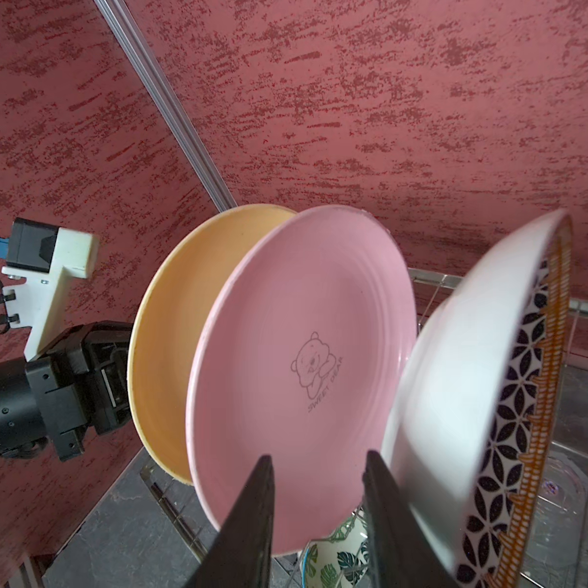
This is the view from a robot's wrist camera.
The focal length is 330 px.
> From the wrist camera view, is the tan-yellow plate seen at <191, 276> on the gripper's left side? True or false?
true
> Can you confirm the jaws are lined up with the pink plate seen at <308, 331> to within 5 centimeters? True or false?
true
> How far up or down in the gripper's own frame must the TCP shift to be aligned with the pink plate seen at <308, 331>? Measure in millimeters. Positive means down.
31
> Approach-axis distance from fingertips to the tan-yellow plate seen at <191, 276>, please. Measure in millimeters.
127
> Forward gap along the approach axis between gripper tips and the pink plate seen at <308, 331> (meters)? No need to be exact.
0.11
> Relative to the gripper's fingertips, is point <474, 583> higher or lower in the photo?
lower
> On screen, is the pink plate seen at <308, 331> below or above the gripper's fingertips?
above
